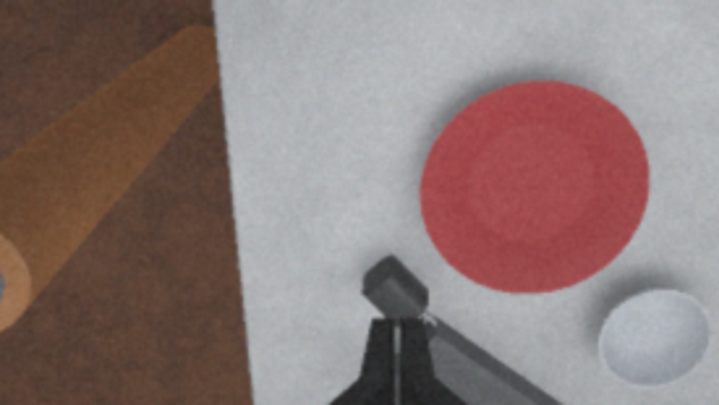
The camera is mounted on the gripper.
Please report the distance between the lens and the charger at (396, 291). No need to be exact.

493 mm

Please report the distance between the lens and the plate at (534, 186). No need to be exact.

488 mm

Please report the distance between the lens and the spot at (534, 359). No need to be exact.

550 mm

